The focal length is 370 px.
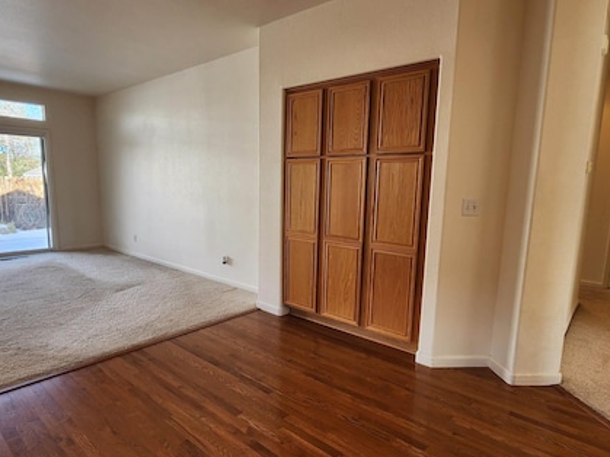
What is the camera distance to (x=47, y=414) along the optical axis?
6.65ft

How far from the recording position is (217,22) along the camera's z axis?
350 cm

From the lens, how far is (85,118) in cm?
668

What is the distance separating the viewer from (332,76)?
124 inches

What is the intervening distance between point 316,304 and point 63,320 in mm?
2389

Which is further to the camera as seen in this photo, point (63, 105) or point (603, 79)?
point (63, 105)

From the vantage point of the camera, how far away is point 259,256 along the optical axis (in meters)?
3.86

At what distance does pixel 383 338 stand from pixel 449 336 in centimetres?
55

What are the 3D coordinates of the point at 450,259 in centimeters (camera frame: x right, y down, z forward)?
(103, 23, 271)

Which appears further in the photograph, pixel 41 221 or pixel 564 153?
pixel 41 221

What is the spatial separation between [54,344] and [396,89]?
3.34 meters

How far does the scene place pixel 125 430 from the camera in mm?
1921

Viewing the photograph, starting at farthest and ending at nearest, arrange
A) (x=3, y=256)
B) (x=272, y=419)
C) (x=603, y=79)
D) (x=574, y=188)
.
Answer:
(x=3, y=256), (x=603, y=79), (x=574, y=188), (x=272, y=419)

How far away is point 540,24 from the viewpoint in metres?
2.43

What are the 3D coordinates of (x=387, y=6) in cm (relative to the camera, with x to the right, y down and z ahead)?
(59, -160, 282)

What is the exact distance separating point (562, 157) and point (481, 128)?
51 cm

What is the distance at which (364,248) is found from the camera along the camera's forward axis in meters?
3.13

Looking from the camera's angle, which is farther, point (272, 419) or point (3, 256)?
point (3, 256)

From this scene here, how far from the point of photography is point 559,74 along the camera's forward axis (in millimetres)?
2361

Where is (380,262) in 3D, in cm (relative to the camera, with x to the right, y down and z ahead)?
(60, 29, 305)

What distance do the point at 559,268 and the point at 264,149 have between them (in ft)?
8.50

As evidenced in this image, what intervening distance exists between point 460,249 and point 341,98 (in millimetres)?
1531

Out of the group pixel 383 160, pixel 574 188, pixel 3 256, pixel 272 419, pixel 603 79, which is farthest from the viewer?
pixel 3 256
